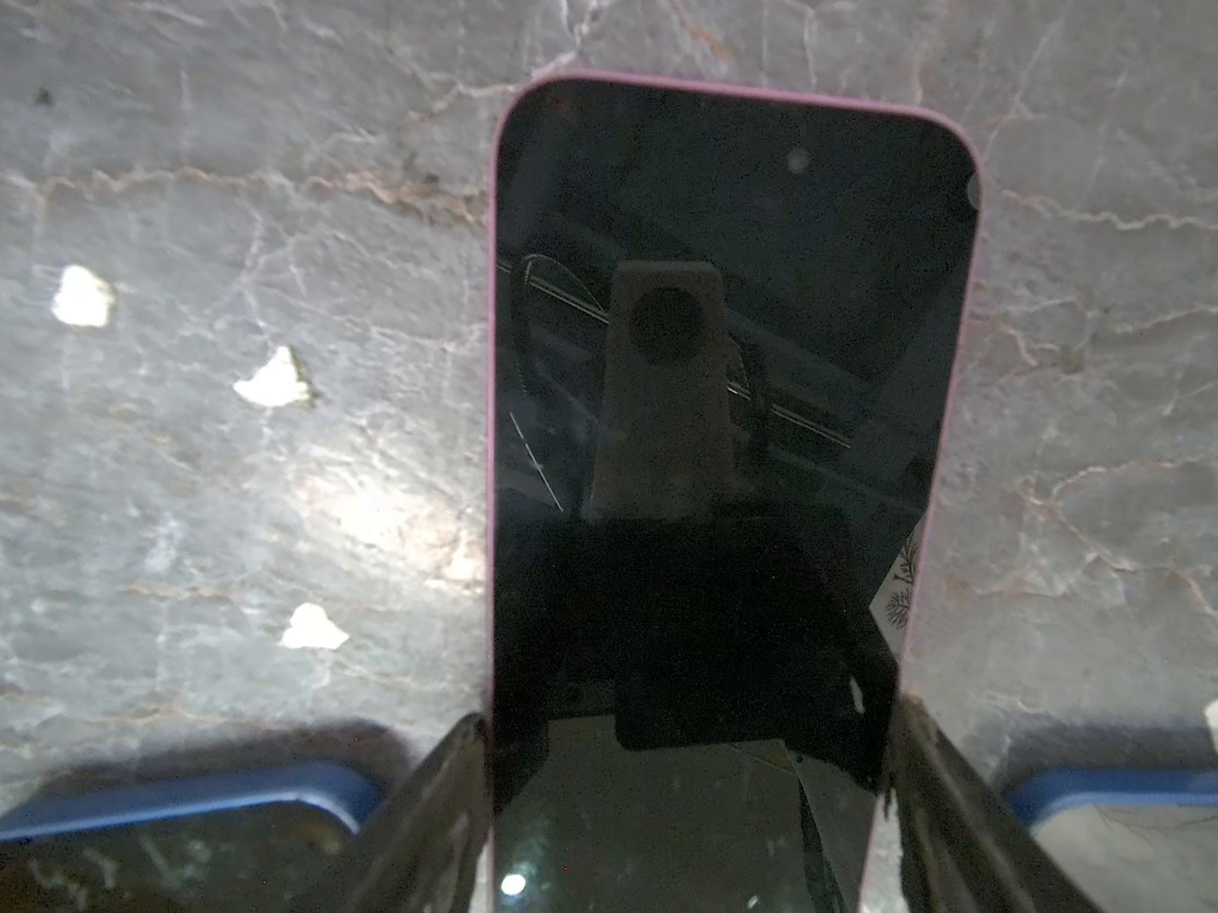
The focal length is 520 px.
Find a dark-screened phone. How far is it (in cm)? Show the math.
Location: (727, 360)
Opposite edges: (494, 500), (925, 505)
Span in the image = sqrt((925 - 494)^2 + (505 - 500)^2) = 431 px
Physical span: about 7.7 cm
Depth = focal length * physical span / span in the image = 520 * 7.7 / 431 = 9.3 cm
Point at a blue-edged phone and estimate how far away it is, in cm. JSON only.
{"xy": [150, 842], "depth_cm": 8.6}
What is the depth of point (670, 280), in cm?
8.5
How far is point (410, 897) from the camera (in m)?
0.076
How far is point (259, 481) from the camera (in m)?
0.088
